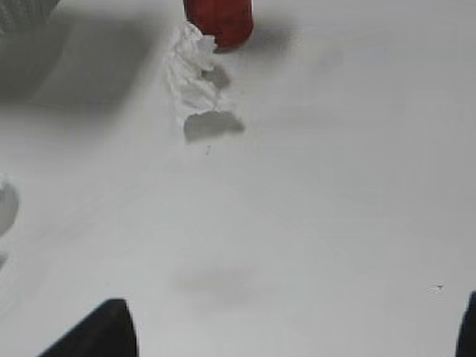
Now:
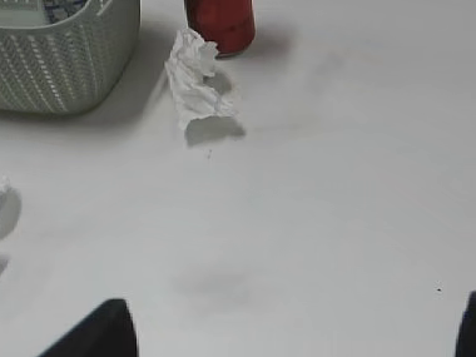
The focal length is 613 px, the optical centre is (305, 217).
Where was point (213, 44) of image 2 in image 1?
[211, 38]
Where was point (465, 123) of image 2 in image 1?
[465, 119]
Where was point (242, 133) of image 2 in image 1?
[241, 129]
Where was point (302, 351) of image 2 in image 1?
[301, 350]
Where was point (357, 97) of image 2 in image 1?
[357, 92]
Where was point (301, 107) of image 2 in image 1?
[300, 102]
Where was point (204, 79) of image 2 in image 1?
[203, 73]
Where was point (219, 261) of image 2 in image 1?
[218, 259]
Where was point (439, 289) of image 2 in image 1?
[438, 288]
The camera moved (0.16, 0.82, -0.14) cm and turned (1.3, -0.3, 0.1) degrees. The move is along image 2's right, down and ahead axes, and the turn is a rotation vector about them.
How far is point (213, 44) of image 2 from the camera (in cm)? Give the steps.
Match in image 1: (211, 38)
Lens distortion: small
With the camera's turn undone = (211, 38) rotated by (-1.3, 0.3, -0.1) degrees = (215, 53)
Disparity in y = 53 - 44 = 9 px, too small to triangulate
Depth by eye ≈ 48.5 cm
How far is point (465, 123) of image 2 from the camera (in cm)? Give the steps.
Match in image 1: (465, 119)
Lens distortion: small
With the camera's turn undone = (465, 119) rotated by (-1.3, 0.3, -0.1) degrees = (468, 133)
Disparity in y = 133 - 123 = 10 px
Pixels from centre = 133 - 217 = -84 px
Depth = (focal length × move down - pixels from centre × move ahead) / disparity = (613 × 0.82 - (-84) × (-0.14)) / 10 = (502.66 - 11.76) / 10 = 490.9 / 10 = 49.1 cm
